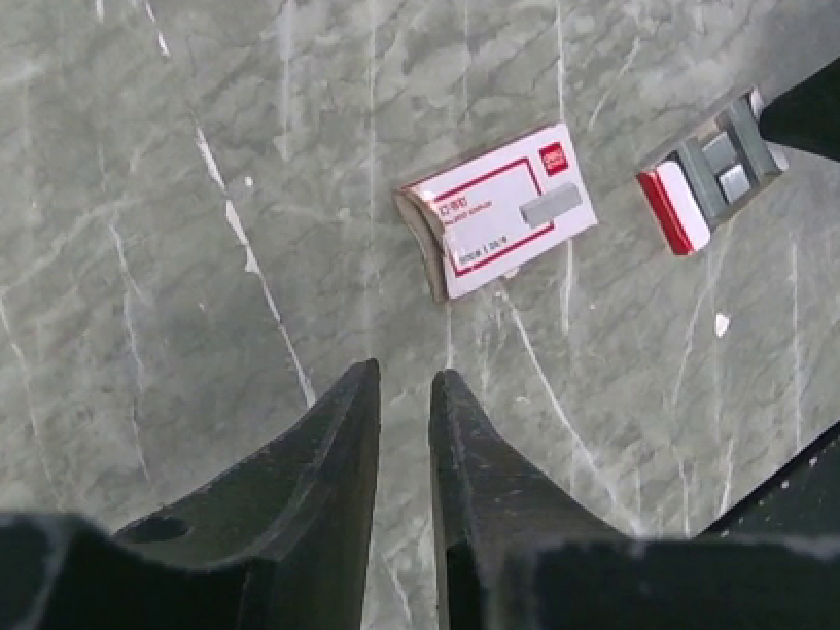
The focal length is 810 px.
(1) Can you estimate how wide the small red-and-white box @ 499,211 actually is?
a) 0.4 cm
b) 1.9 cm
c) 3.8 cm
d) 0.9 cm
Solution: c
